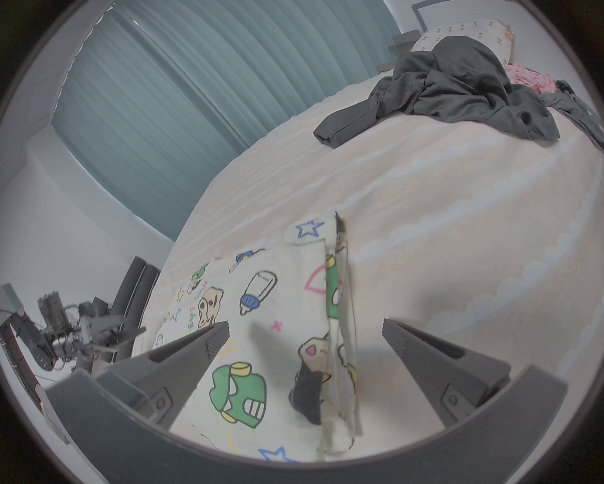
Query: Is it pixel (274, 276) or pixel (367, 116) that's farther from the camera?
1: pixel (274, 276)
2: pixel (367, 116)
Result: 2
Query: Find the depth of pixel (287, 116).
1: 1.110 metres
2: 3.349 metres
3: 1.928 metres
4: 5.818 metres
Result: 1
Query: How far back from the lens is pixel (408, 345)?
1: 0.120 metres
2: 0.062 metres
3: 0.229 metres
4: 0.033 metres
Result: 2
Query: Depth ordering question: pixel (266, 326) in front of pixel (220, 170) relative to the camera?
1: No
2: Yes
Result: 2
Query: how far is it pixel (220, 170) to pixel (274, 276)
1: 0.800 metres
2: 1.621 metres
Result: 2
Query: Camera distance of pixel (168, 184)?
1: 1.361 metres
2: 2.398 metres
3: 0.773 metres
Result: 1
